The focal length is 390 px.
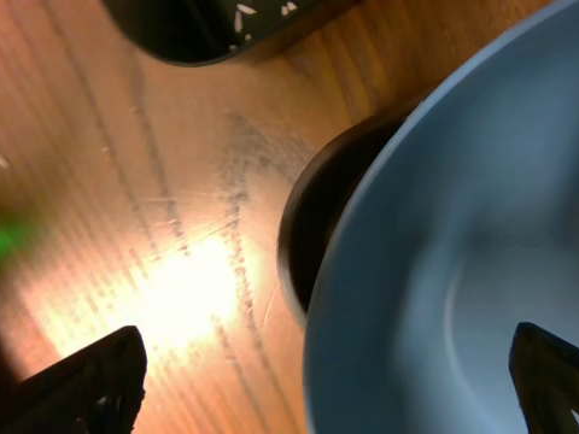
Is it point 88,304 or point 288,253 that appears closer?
point 288,253

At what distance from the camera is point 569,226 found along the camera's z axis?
124mm

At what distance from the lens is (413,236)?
124 mm

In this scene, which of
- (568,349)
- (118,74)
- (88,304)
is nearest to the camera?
(568,349)

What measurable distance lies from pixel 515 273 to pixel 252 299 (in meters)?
0.099

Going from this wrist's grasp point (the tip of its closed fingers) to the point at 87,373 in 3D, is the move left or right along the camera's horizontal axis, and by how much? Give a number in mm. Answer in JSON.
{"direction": "left", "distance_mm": 45}

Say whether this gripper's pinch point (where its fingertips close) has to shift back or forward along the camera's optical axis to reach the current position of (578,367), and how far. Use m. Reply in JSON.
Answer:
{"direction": "back", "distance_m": 0.027}

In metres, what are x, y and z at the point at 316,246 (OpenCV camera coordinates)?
(0.010, 0.010, 0.139)

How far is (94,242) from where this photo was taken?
171 millimetres

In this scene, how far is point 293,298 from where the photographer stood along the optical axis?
0.142 meters

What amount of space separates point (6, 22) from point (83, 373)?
15.3 cm

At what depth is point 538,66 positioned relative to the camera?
10.3cm

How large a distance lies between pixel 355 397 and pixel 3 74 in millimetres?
183

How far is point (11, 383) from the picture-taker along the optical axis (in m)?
0.198

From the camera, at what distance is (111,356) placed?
0.276ft

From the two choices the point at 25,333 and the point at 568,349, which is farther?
the point at 25,333

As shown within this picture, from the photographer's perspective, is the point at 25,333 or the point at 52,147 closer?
the point at 52,147

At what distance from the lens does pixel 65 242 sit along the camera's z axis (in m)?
0.174

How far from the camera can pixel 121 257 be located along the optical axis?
170 millimetres

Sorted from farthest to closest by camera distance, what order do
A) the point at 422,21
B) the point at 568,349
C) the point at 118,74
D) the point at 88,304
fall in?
1. the point at 88,304
2. the point at 118,74
3. the point at 422,21
4. the point at 568,349

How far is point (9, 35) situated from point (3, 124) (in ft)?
0.116

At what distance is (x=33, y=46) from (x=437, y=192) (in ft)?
0.533

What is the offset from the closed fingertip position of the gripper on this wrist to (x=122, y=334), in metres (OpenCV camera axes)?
(-0.044, -0.008, -0.005)

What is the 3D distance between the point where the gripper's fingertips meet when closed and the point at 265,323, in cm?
6.7

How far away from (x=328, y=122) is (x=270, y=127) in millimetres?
21

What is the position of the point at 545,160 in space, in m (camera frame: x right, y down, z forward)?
(0.082, -0.018, 0.119)

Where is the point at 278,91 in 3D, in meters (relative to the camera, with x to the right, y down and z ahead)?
(-0.004, -0.045, 0.140)
